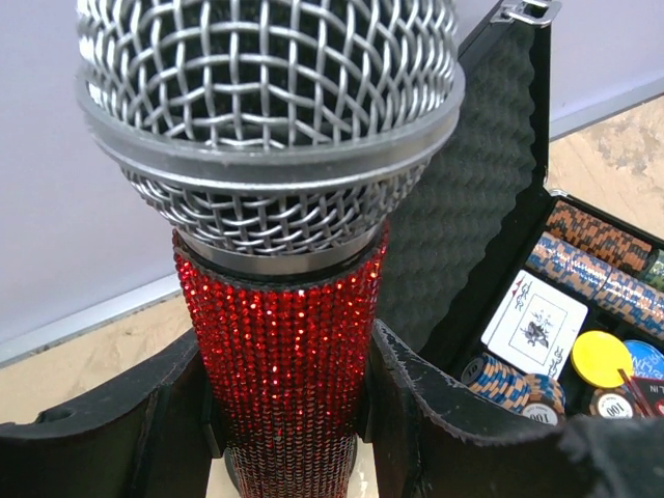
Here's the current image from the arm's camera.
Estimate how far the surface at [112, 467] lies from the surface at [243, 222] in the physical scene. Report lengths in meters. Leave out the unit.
0.039
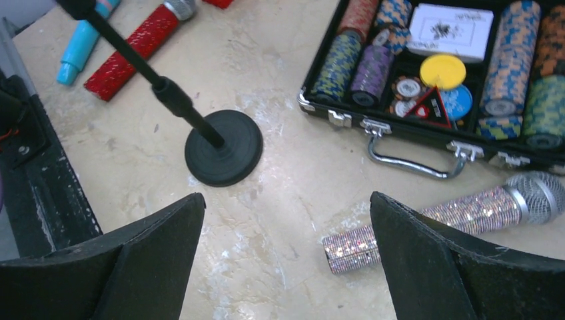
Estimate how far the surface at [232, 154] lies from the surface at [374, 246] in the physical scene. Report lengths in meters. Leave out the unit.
0.205
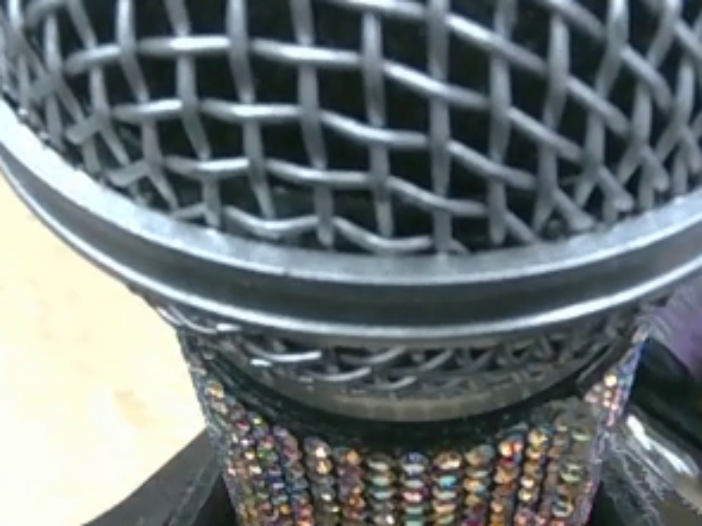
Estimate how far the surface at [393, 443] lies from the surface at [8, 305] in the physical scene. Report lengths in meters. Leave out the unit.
0.460
